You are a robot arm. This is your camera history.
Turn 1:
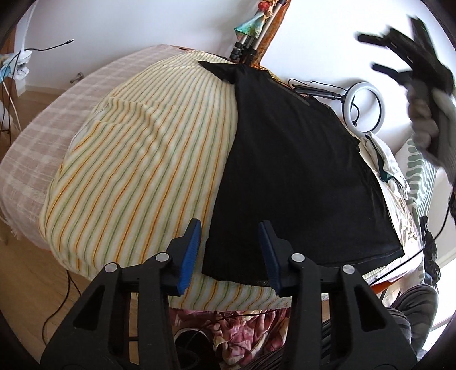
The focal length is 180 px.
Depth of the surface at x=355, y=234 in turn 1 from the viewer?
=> Roughly 178 mm.
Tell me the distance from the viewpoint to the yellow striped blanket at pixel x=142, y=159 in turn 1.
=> Approximately 142 mm.
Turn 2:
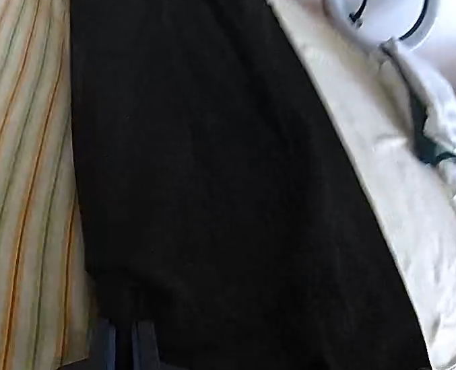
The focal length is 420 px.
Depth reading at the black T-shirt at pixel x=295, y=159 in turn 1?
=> 217 mm.
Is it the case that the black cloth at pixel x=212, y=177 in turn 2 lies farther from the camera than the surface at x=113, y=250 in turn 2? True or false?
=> True.
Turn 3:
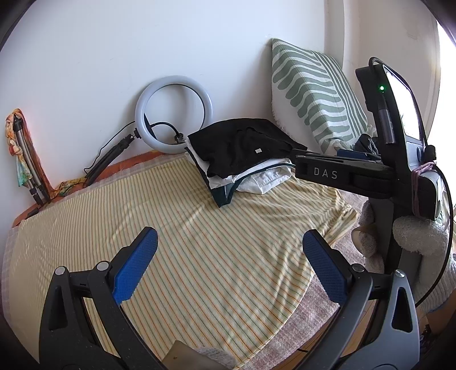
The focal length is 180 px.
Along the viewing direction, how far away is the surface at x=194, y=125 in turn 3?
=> Close to 576 mm.
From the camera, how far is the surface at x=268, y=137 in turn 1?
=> Its depth is about 226 mm.
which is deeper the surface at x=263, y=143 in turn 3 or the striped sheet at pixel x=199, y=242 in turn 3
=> That's the surface at x=263, y=143 in turn 3.
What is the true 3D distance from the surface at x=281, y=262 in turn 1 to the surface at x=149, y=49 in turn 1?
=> My estimate is 556 mm.
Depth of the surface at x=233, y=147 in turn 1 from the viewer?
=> The surface at x=233, y=147 in turn 1 sits about 193 mm away.
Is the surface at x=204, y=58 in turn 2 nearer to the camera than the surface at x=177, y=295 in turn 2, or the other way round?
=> The surface at x=177, y=295 in turn 2 is closer.
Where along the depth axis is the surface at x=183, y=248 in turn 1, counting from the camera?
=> I'd say 82 mm.
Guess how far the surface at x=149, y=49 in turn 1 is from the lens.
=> The camera is 359 mm from the surface at x=149, y=49 in turn 1.
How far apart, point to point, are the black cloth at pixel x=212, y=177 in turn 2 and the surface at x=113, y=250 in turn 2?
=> Just about 68 mm.
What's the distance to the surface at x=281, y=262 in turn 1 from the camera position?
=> Depth: 72 mm.
